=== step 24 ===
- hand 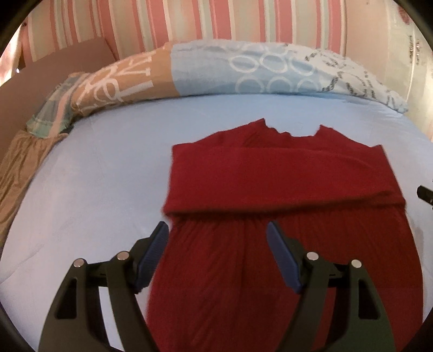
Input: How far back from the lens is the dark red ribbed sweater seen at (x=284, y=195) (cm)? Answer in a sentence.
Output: The dark red ribbed sweater seen at (x=284, y=195) has a depth from the camera of 18.7 centimetres.
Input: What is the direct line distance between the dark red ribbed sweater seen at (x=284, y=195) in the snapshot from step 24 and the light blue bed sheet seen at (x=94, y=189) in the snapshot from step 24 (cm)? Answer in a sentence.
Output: Taking depth into account, the dark red ribbed sweater seen at (x=284, y=195) in the snapshot from step 24 and the light blue bed sheet seen at (x=94, y=189) in the snapshot from step 24 are 32.6 centimetres apart.
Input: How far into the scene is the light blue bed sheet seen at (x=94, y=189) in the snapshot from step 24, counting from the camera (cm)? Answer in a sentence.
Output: From where the picture was taken, the light blue bed sheet seen at (x=94, y=189) in the snapshot from step 24 is about 26.0 centimetres away.
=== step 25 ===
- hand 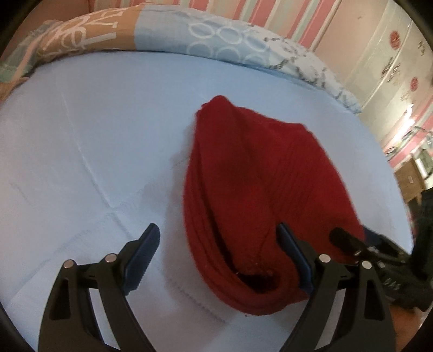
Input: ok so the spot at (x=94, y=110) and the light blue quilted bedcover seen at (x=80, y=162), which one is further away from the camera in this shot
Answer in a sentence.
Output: Of the spot at (x=94, y=110) and the light blue quilted bedcover seen at (x=80, y=162), the one with the larger depth is the spot at (x=94, y=110).
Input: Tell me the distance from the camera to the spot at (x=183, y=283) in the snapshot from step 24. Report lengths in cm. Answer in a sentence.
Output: The z-distance from the camera to the spot at (x=183, y=283) in the snapshot from step 24 is 14.3 centimetres.
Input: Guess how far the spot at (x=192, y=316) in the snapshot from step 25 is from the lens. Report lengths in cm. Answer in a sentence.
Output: From where the picture was taken, the spot at (x=192, y=316) in the snapshot from step 25 is about 12.1 centimetres away.
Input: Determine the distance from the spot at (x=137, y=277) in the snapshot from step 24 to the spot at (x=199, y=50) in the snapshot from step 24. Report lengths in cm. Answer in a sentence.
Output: From the spot at (x=137, y=277) in the snapshot from step 24 to the spot at (x=199, y=50) in the snapshot from step 24 it is 62.8 centimetres.
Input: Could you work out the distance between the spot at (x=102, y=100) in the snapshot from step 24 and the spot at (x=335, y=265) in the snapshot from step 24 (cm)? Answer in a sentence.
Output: Between the spot at (x=102, y=100) in the snapshot from step 24 and the spot at (x=335, y=265) in the snapshot from step 24, the distance is 79.7 centimetres.
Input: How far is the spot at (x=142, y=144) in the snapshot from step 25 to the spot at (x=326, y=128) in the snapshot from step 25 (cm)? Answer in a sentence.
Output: The distance of the spot at (x=142, y=144) in the snapshot from step 25 from the spot at (x=326, y=128) in the snapshot from step 25 is about 51.3 centimetres.
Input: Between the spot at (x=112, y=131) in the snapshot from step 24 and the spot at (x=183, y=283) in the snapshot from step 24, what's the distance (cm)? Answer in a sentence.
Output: A straight line from the spot at (x=112, y=131) in the snapshot from step 24 to the spot at (x=183, y=283) in the snapshot from step 24 would be 46.1 centimetres long.
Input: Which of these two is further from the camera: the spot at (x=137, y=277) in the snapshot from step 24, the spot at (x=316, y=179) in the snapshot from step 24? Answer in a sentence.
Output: For the spot at (x=137, y=277) in the snapshot from step 24 versus the spot at (x=316, y=179) in the snapshot from step 24, the deeper object is the spot at (x=316, y=179) in the snapshot from step 24.
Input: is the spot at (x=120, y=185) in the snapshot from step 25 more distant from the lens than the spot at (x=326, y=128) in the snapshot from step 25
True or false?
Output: False
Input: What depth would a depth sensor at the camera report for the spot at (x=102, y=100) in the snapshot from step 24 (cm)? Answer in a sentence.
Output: In camera coordinates, the spot at (x=102, y=100) in the snapshot from step 24 has a depth of 51.8 centimetres.
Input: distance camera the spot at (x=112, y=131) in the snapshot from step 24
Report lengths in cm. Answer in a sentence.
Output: The spot at (x=112, y=131) in the snapshot from step 24 lies at roughly 41.4 centimetres from the camera.
